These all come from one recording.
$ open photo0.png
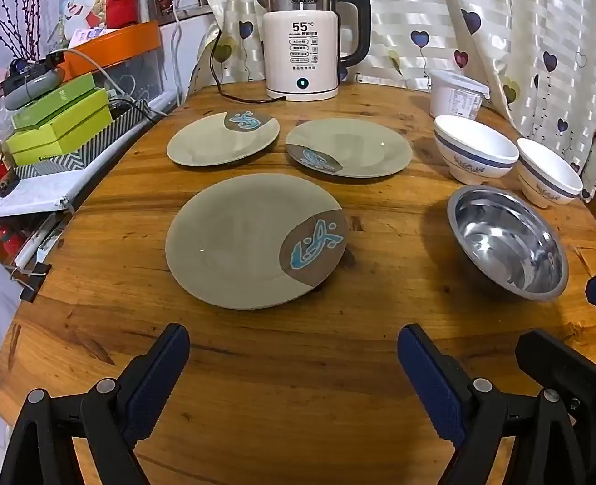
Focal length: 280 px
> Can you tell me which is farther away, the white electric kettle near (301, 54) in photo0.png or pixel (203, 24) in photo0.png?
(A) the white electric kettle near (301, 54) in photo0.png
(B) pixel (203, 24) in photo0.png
(B) pixel (203, 24) in photo0.png
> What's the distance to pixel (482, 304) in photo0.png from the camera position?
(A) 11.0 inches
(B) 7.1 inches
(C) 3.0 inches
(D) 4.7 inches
(B) 7.1 inches
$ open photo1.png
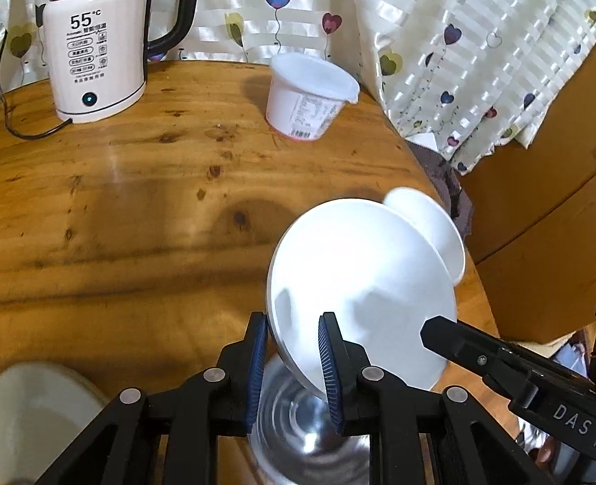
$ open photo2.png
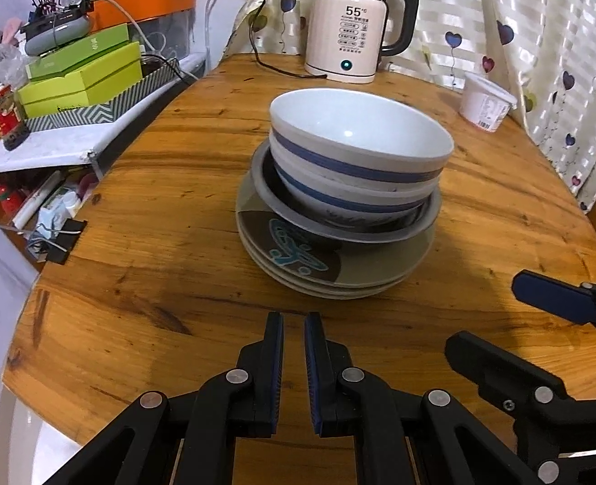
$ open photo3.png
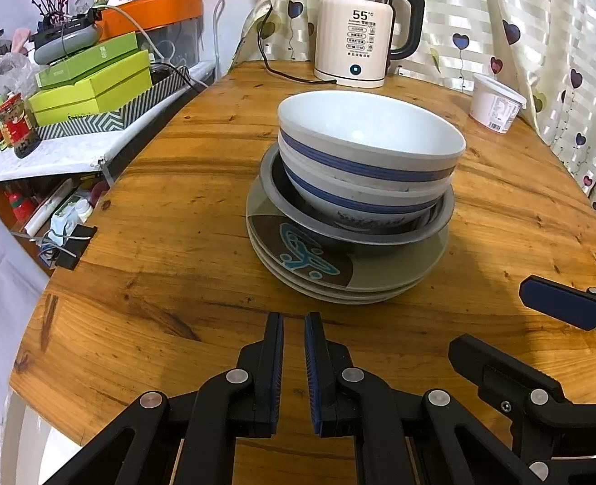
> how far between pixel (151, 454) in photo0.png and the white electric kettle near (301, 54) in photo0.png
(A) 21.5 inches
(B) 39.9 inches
(A) 21.5 inches
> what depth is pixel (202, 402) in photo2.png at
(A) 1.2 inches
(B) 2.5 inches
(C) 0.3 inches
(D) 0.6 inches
(B) 2.5 inches
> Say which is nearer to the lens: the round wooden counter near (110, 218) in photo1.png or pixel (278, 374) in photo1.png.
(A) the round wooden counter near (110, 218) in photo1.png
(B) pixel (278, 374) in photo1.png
(B) pixel (278, 374) in photo1.png
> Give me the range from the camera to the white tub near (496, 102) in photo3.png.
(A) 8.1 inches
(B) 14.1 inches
(B) 14.1 inches
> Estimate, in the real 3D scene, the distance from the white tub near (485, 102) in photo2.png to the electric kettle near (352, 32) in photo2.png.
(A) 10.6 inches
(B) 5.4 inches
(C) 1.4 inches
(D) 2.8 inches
(A) 10.6 inches
